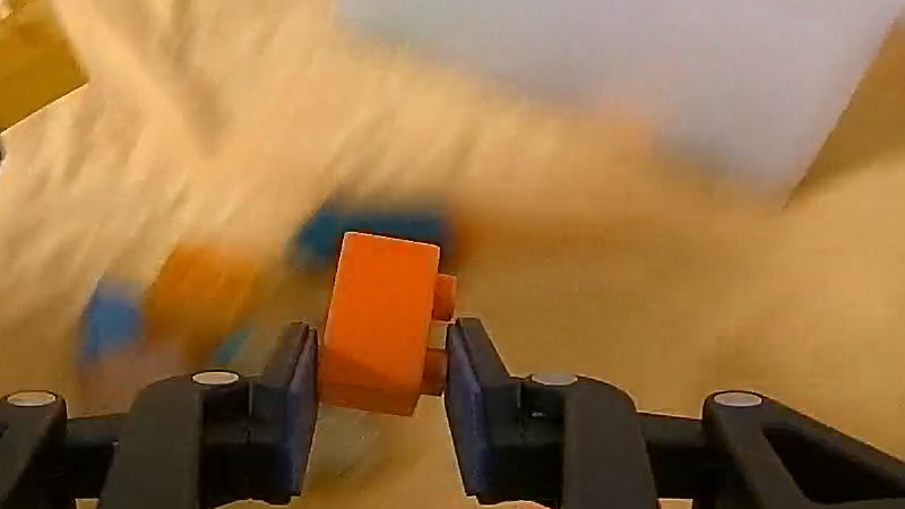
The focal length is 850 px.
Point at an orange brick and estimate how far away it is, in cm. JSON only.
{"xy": [379, 330], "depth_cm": 13.8}
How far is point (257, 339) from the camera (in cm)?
27.3
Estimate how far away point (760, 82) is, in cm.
30.7
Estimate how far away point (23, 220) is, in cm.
32.0
